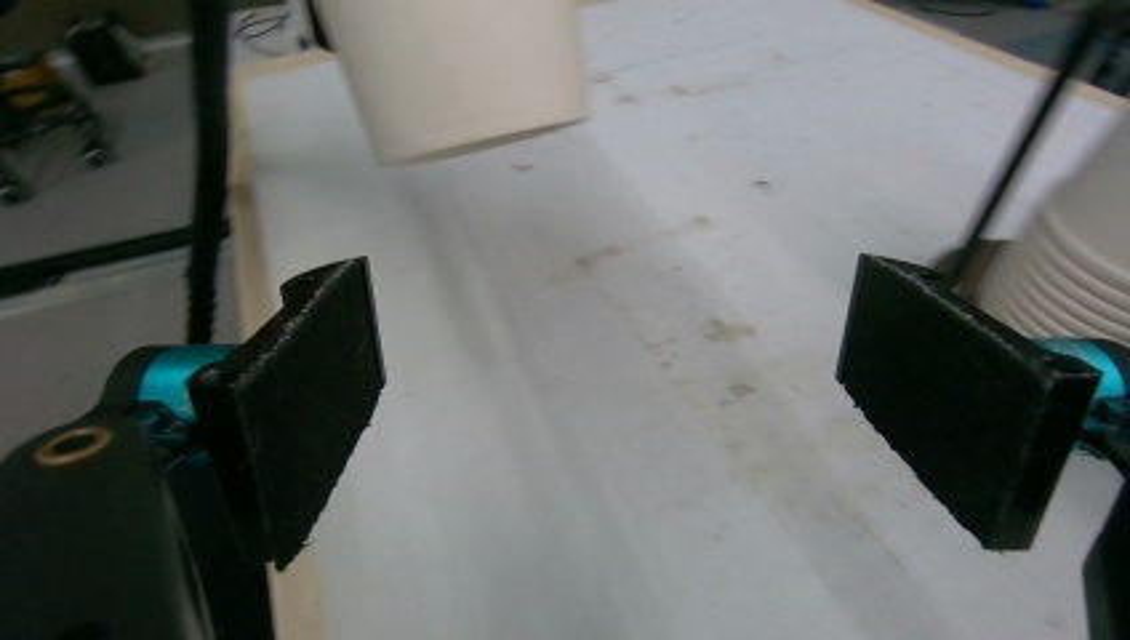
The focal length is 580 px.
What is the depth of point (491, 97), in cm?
12.3
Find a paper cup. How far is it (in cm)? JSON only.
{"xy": [465, 70], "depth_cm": 12.0}
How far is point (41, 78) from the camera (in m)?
1.731
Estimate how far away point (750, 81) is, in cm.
40.9
